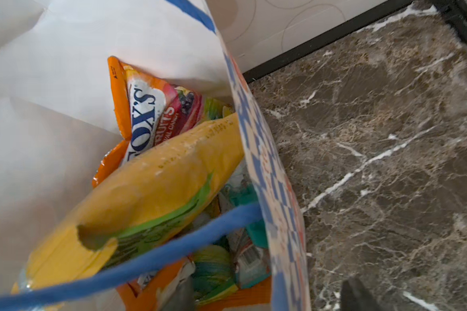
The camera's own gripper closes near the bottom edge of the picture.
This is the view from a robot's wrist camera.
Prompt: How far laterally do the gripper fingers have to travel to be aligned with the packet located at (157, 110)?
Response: My estimate is 10.4 cm to the left.

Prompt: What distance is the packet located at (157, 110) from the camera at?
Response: 24.5 cm from the camera.

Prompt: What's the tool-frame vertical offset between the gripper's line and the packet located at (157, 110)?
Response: Should be 0.3 cm up.

